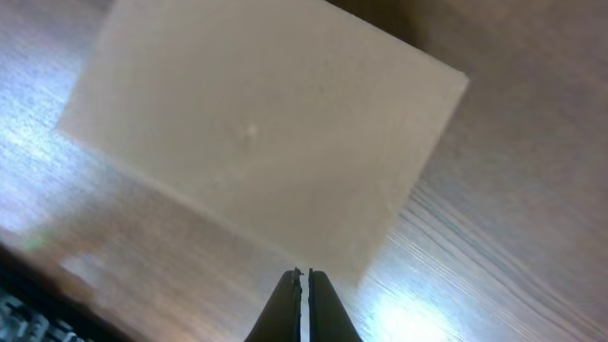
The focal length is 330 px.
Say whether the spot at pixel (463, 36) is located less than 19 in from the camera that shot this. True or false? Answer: True.
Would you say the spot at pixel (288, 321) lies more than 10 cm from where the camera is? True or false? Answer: False.
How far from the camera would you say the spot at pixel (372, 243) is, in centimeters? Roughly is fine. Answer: 19 cm.
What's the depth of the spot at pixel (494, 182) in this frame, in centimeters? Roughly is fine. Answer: 29 cm.
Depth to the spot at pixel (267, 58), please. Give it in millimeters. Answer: 187 mm.
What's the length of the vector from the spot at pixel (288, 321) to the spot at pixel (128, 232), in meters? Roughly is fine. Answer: 0.35 m.
